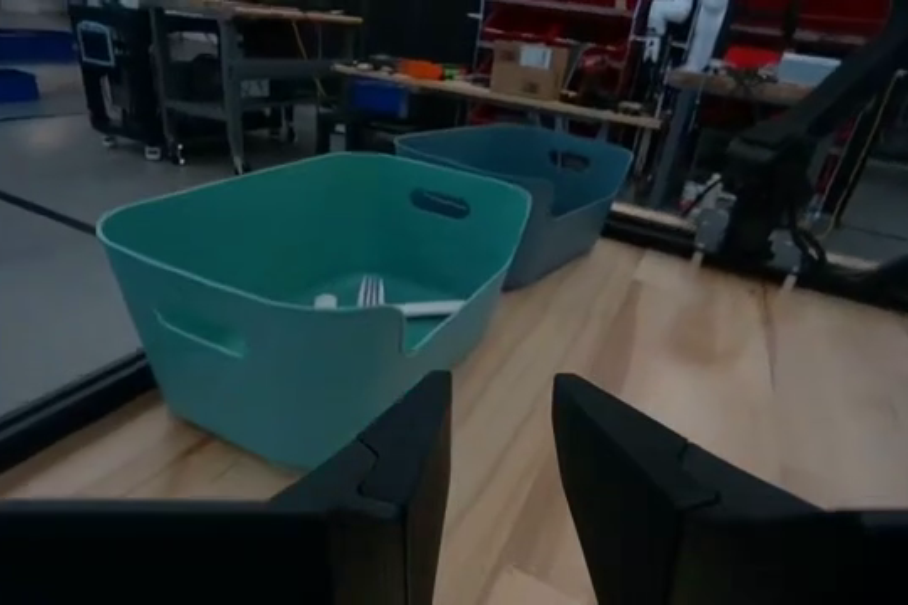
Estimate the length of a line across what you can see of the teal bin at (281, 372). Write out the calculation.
True size ≈ 26.7 cm
Opposite edges: (149, 354), (512, 260)
Apparent size = sqrt((512 - 149)^2 + (354 - 260)^2) = 375 px
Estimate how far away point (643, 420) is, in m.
0.081
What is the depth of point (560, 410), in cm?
9.9
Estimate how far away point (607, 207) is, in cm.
63.6
